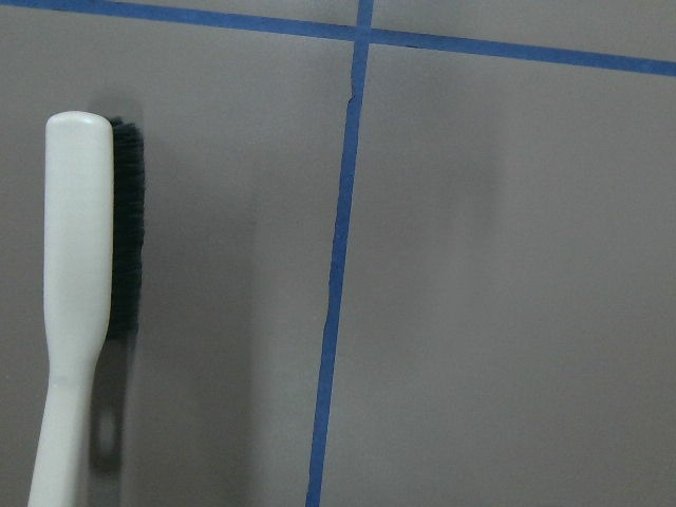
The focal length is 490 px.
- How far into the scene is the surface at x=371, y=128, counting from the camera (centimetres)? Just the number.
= 34.5
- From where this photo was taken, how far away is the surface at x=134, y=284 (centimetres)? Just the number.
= 34.7
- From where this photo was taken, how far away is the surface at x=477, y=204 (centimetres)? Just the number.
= 34.8
